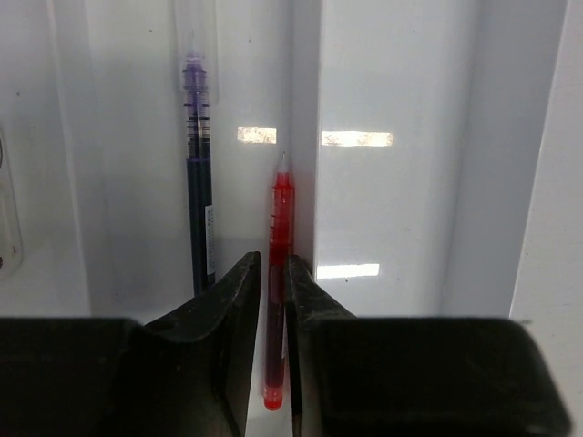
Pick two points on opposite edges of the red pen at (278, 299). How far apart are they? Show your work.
True size ≈ 12.5 cm
Opposite edges: (274, 409), (284, 152)
Apparent size = √((284 − 274)² + (409 − 152)²) = 257 px
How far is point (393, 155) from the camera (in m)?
0.167
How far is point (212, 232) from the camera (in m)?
0.152
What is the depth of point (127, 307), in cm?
15.4
